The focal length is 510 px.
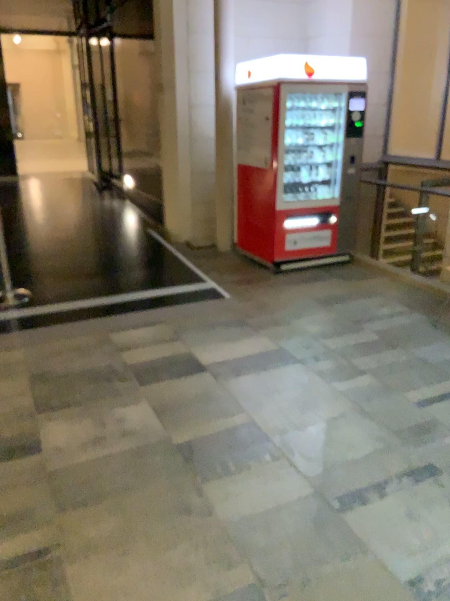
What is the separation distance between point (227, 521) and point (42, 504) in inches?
30.9

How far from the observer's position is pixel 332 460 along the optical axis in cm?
241

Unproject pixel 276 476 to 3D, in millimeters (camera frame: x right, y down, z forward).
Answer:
(238, 828, 2312)

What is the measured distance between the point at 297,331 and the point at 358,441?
4.57 ft

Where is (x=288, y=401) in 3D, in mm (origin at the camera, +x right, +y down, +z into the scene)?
(367, 613, 2908)

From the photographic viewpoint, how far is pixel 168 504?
2148mm

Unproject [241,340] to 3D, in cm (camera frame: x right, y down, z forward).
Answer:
(13, 34, 370)

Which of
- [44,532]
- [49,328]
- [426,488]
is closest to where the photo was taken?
[44,532]

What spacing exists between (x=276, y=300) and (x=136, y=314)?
48.4 inches

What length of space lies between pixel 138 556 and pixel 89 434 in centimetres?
86

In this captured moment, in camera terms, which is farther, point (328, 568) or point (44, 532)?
point (44, 532)

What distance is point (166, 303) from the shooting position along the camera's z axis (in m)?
4.39

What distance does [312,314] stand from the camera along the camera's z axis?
4.18 metres

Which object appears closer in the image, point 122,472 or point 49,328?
point 122,472

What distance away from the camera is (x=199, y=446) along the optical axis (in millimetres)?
2527

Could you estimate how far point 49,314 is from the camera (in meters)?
4.15

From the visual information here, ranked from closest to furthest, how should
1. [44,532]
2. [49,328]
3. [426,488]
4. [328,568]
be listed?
[328,568], [44,532], [426,488], [49,328]

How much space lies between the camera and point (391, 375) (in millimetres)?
3182

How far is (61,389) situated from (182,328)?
1118 mm

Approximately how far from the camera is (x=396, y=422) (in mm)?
2695

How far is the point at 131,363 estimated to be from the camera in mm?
3377

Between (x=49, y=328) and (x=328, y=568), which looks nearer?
(x=328, y=568)

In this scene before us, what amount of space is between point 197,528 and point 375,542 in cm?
69
